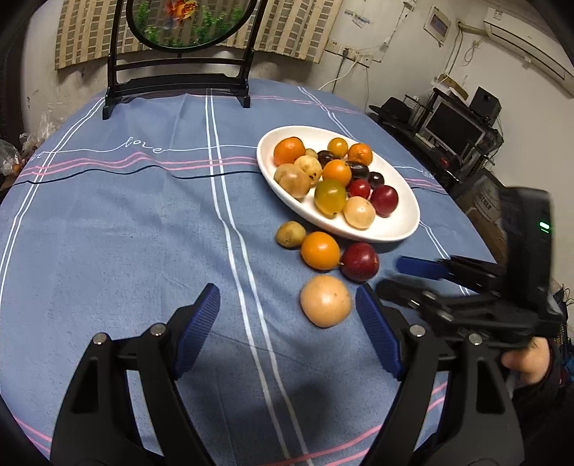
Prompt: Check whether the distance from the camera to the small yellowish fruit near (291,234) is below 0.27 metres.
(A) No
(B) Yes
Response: B

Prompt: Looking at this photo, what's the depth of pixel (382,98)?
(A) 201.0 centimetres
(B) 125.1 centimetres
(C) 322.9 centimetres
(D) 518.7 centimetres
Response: B

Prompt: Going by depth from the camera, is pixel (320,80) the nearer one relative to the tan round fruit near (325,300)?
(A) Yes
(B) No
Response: B

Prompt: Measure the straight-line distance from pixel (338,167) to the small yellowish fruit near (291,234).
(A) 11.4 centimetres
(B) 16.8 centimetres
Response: A

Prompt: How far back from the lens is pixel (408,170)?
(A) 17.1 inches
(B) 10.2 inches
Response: A

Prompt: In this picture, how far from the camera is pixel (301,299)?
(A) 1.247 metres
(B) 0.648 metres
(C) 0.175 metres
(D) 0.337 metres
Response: C

